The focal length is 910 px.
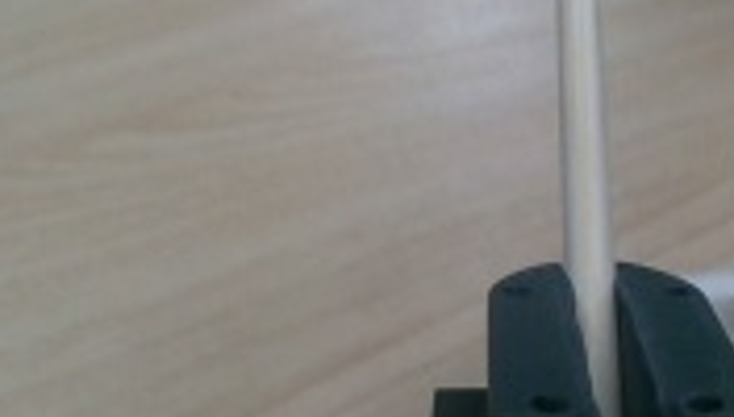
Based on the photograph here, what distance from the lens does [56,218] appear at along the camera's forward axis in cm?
25.2

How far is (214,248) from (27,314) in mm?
47

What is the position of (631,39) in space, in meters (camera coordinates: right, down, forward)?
(0.087, -0.055, 0.292)

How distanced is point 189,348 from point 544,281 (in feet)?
0.43

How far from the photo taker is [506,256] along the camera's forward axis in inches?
9.27

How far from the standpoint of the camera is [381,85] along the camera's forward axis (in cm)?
28.2

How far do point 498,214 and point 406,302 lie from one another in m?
0.04

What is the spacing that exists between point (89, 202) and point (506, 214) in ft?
0.37

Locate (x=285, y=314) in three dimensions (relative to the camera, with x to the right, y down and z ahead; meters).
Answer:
(-0.019, 0.027, 0.227)

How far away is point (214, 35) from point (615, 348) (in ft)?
0.73

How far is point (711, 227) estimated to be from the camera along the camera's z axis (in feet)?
0.78

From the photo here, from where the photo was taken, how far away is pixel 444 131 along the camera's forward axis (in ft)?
0.88

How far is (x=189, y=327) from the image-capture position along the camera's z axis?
8.90 inches

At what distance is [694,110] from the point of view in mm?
269

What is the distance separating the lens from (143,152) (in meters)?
0.27

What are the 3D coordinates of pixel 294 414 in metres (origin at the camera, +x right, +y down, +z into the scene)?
(-0.016, 0.047, 0.209)

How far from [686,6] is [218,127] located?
0.16 metres

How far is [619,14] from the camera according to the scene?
0.30 metres
